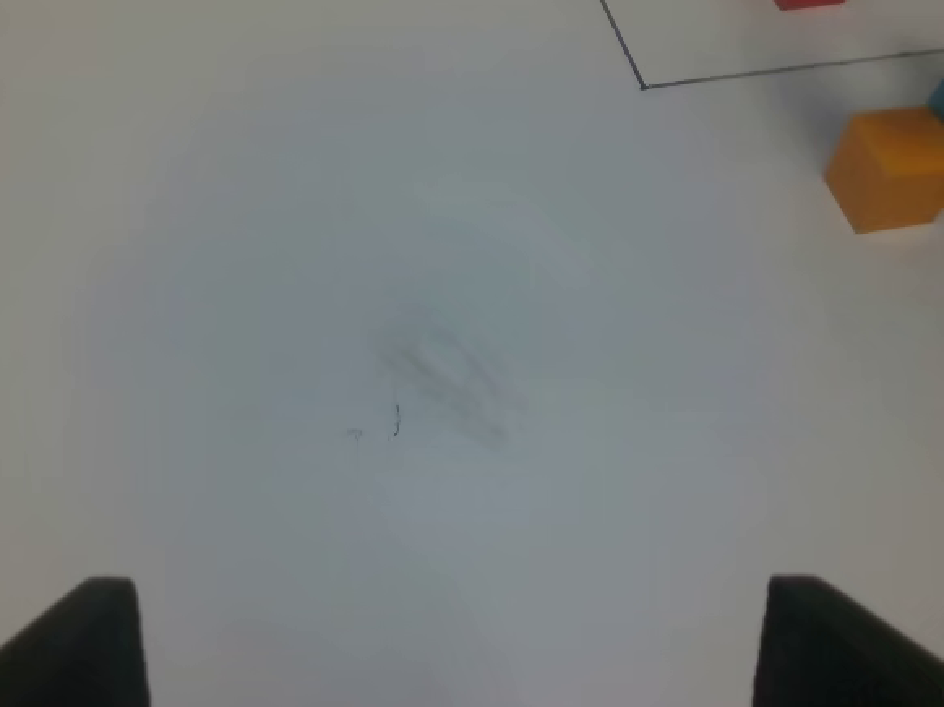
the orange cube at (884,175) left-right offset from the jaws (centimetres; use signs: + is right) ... 20
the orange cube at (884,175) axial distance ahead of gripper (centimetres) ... 34
